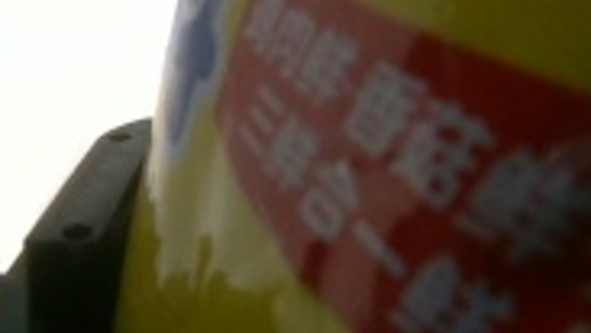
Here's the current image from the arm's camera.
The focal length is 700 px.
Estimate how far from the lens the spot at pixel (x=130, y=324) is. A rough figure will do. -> 8 centimetres
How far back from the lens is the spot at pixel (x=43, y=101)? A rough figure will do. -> 22 centimetres
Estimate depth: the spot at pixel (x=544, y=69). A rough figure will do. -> 5 centimetres
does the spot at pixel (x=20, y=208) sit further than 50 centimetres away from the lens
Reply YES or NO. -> NO
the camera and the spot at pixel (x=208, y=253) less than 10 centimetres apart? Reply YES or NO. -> YES
